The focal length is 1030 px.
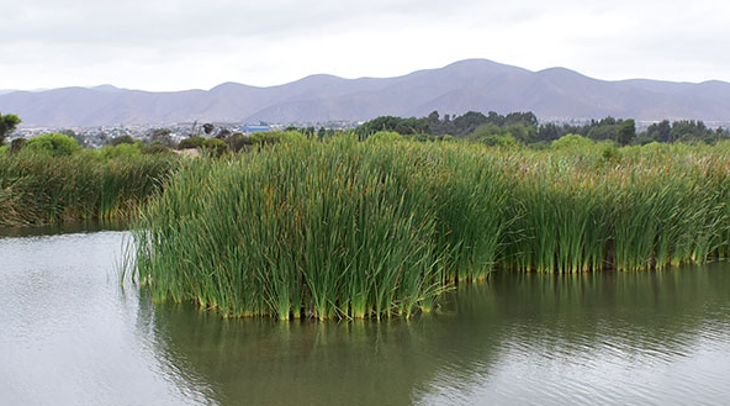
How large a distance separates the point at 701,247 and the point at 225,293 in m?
6.26

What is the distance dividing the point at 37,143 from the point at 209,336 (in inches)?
731

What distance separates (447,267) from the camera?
33.4 feet

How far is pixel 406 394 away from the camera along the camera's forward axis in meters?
5.96

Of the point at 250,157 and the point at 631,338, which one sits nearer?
the point at 631,338

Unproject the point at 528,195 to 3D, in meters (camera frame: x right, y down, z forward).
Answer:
(1.76, -0.08, 11.05)

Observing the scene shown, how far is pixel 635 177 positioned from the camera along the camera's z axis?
466 inches

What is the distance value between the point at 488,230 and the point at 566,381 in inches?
167

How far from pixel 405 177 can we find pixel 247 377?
3343 millimetres

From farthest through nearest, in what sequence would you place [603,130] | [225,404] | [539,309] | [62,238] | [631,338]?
[603,130], [62,238], [539,309], [631,338], [225,404]

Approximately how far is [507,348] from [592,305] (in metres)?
2.11

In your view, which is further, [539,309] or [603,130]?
[603,130]

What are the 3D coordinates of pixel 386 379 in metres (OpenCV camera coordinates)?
(0.14, 1.10, 6.34)

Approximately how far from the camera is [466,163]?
417 inches

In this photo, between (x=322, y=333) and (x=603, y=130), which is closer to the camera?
(x=322, y=333)

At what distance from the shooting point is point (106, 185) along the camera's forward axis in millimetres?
20628

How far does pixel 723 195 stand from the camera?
12867 millimetres

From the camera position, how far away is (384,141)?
11.9 metres

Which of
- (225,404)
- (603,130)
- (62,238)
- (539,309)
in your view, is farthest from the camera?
(603,130)

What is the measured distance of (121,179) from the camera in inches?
827

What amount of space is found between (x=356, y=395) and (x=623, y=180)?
6.52 m

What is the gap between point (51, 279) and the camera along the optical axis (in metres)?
11.1

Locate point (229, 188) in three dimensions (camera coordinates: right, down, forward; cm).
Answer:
(-113, -12, 868)
